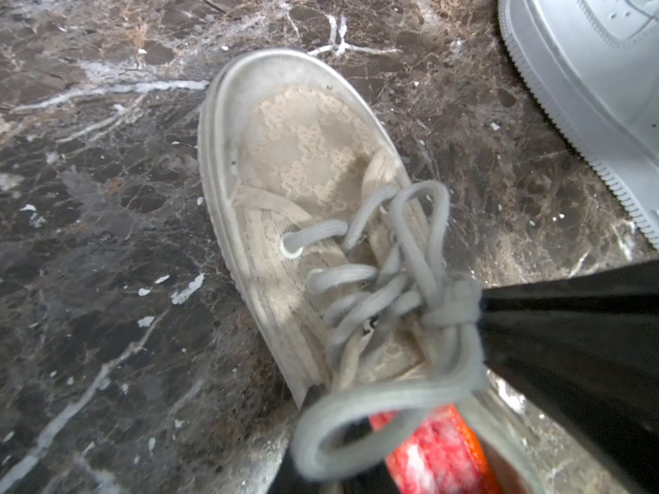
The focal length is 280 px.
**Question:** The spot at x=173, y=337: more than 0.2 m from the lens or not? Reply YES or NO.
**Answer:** NO.

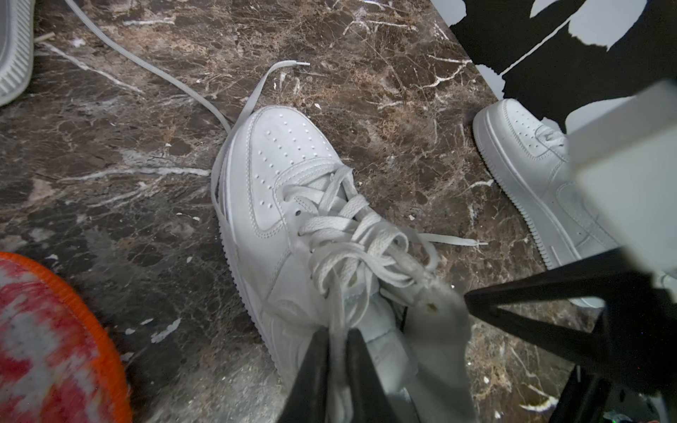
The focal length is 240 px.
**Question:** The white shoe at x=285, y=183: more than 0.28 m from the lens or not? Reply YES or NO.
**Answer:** NO.

